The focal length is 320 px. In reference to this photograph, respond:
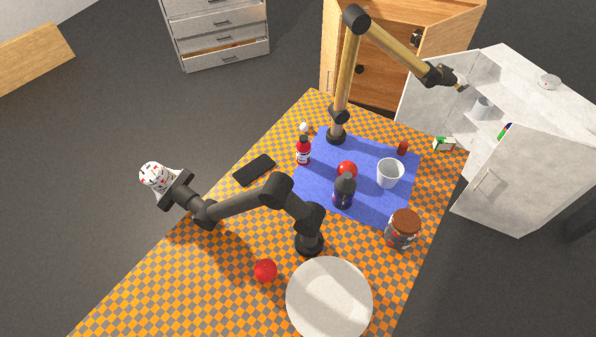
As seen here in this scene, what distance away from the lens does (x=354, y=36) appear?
0.882 m

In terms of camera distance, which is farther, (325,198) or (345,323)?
(325,198)

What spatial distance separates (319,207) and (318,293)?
0.249m

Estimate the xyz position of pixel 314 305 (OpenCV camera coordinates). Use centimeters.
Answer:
(4.5, 37.1, 86.2)

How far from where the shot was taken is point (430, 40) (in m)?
1.640

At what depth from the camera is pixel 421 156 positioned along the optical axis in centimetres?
117.9

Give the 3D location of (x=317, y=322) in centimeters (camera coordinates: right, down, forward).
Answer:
(5.1, 40.5, 83.5)

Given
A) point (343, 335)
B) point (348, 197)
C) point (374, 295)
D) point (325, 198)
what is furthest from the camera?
point (325, 198)

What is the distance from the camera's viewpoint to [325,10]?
6.606ft

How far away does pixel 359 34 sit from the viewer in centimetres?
86.9

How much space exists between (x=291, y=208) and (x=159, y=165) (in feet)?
1.556

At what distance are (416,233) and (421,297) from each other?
0.936m

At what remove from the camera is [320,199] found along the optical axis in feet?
3.512

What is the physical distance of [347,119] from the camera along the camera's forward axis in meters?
1.122

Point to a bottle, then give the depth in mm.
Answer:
(344, 191), 960 mm

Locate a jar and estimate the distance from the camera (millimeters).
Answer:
(156, 175), 979 millimeters

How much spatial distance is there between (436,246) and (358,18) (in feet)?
4.650

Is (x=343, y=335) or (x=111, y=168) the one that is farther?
(x=111, y=168)

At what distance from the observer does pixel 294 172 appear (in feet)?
3.740
